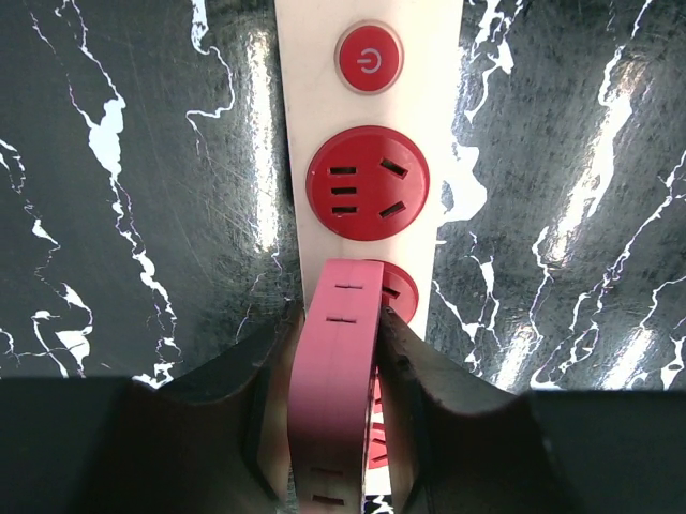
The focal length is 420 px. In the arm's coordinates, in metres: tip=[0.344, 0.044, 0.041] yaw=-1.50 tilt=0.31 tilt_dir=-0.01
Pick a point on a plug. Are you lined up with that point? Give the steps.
Plug: pixel (338, 364)
Spot straight below the gripper: (339, 315)
Gap right in the picture ~ -0.001 m
Gap up in the picture ~ 0.021 m, ignoring height (the point only appears below the landing spot because of the viewpoint)
Picture right, in the arm's axes = (cos(yaw), sin(yaw)) = (cos(-1.50), sin(-1.50)) = (0.071, -0.997)
Picture up, in the arm's axes = (-sin(yaw), cos(yaw)) = (0.997, 0.071)
Move = gap right * picture right + gap up * picture up = -0.001 * (0.071, -0.997) + 0.021 * (0.997, 0.071) = (0.021, 0.002) m
Goal = tip + move = (0.344, 0.044) + (0.021, 0.002) = (0.365, 0.046) m
Distance to move = sqrt(0.021**2 + 0.002**2) = 0.021 m
Lined up (within 0.02 m)? 0.021 >= 0.02, so no
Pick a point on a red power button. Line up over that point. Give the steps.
Red power button: pixel (369, 58)
Spot straight below the gripper: (339, 315)
Gap right in the picture ~ 0.007 m
Gap up in the picture ~ 0.084 m
Picture right, in the arm's axes = (cos(yaw), sin(yaw)) = (cos(-1.50), sin(-1.50)) = (0.071, -0.997)
Picture up, in the arm's axes = (-sin(yaw), cos(yaw)) = (0.997, 0.071)
Move = gap right * picture right + gap up * picture up = 0.007 * (0.071, -0.997) + 0.084 * (0.997, 0.071) = (0.084, -0.001) m
Goal = tip + move = (0.344, 0.044) + (0.084, -0.001) = (0.428, 0.043) m
Distance to move = sqrt(0.084**2 + (-0.001)**2) = 0.084 m
Lined up to begin with (within 0.02 m)? 0.084 >= 0.02, so no
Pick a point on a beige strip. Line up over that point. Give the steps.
Beige strip: pixel (429, 107)
Spot straight below the gripper: (339, 315)
Gap right in the picture ~ 0.024 m
Gap up in the picture ~ 0.071 m
Picture right, in the arm's axes = (cos(yaw), sin(yaw)) = (cos(-1.50), sin(-1.50)) = (0.071, -0.997)
Picture up, in the arm's axes = (-sin(yaw), cos(yaw)) = (0.997, 0.071)
Move = gap right * picture right + gap up * picture up = 0.024 * (0.071, -0.997) + 0.071 * (0.997, 0.071) = (0.072, -0.019) m
Goal = tip + move = (0.344, 0.044) + (0.072, -0.019) = (0.416, 0.025) m
Distance to move = sqrt(0.072**2 + (-0.019)**2) = 0.074 m
Lined up to begin with (within 0.02 m)? 0.074 >= 0.02, so no
